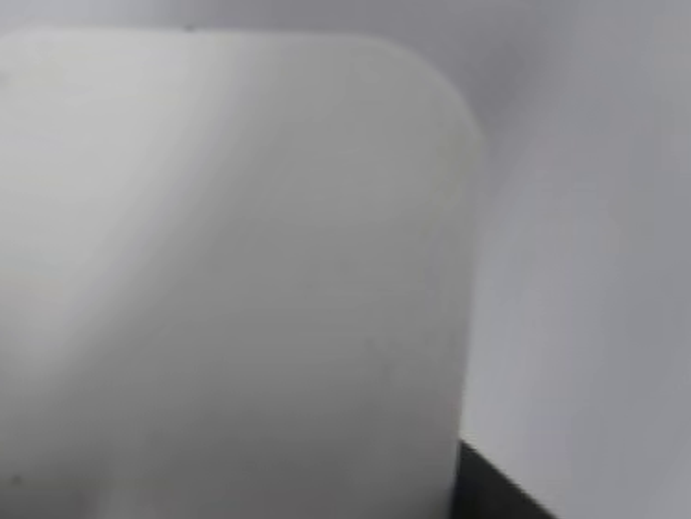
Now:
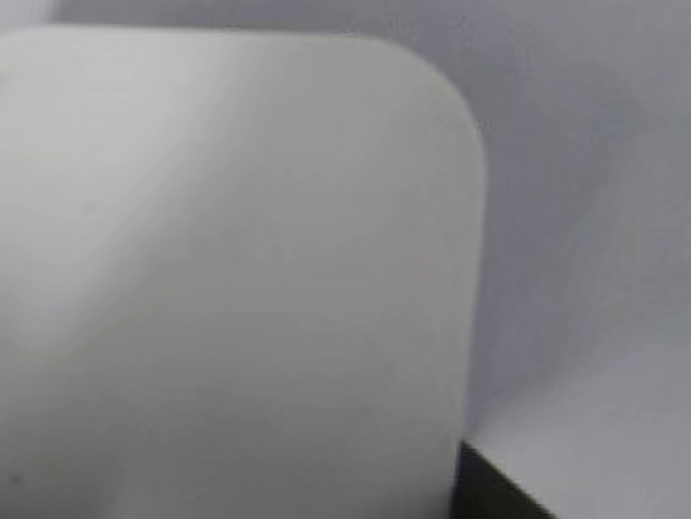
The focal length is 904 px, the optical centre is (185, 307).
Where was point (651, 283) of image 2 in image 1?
[488, 79]
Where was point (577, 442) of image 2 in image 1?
[452, 193]
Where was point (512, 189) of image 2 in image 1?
[393, 24]
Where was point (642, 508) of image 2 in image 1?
[500, 236]
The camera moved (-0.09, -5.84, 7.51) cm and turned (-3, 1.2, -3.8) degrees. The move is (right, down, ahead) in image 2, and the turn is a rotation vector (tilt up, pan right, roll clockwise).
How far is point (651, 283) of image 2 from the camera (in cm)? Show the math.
Same point in image 1: (488, 79)
Lens distortion: small
With the camera's turn undone = (488, 79) rotated by (3, -1.2, 3.8) degrees = (487, 50)
Parallax in y = 50 - 283 = -233 px
Pixels from centre = 50 - 307 = -257 px
Depth = (focal length * move down - pixels from centre * move ahead) / parallax = (904 * (-5.84) - (-257) * 7.51) / (-233) = (-5279.36 - (-1930.07)) / (-233) = -3349.29 / (-233) = 14.4 cm
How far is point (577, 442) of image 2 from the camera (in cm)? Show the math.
Same point in image 1: (452, 193)
Lens distortion: small
With the camera's turn undone = (452, 193) rotated by (3, -1.2, 3.8) degrees = (442, 163)
Parallax in y = 163 - 442 = -279 px
Pixels from centre = 163 - 307 = -144 px
Depth = (focal length * move down - pixels from centre * move ahead) / parallax = (904 * (-5.84) - (-144) * 7.51) / (-279) = (-5279.36 - (-1081.44)) / (-279) = -4197.92 / (-279) = 15.0 cm
